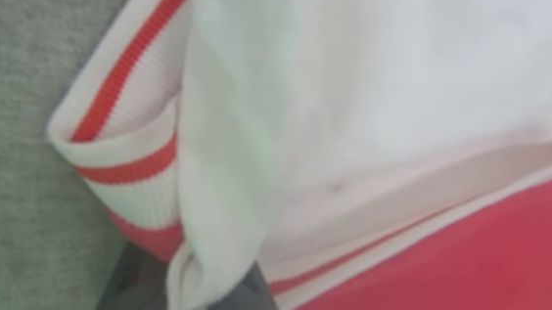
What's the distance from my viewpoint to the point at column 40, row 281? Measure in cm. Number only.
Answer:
8.0
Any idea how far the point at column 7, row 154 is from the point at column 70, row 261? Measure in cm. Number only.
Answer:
2.3
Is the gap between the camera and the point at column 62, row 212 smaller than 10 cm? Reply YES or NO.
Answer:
YES.
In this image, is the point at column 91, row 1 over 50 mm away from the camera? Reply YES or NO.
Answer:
YES.
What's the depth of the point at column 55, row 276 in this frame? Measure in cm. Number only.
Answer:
8.2
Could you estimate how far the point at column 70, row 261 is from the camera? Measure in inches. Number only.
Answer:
3.2
